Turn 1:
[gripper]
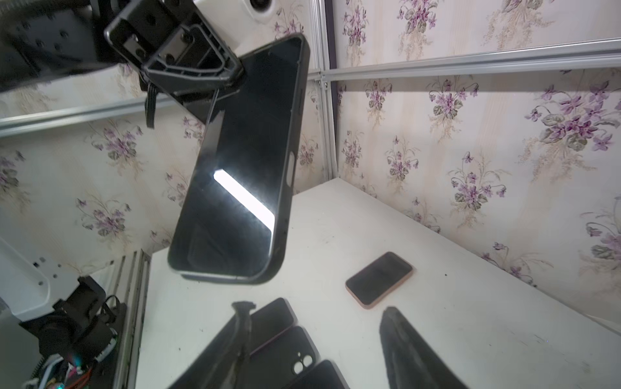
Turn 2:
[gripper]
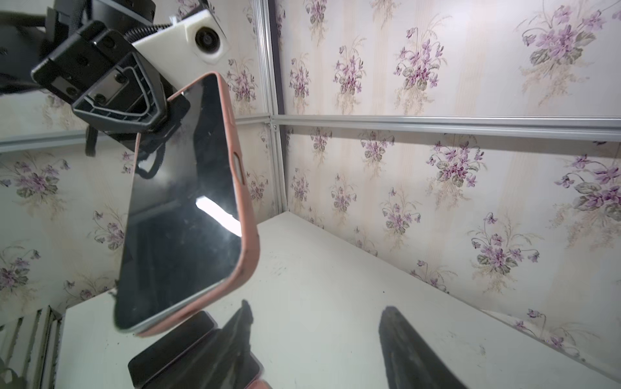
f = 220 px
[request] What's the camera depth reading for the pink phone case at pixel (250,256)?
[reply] 3.5 inches
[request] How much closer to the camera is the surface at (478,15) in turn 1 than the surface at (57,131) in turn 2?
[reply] 3.3 inches
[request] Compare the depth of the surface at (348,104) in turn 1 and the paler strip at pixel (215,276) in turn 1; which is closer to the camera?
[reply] the paler strip at pixel (215,276) in turn 1
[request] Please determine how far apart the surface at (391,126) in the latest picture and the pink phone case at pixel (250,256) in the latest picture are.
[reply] 20.7 inches
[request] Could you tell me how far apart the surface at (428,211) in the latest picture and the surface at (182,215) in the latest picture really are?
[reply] 23.7 inches
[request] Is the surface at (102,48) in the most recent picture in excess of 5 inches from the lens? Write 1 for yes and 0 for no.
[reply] 1
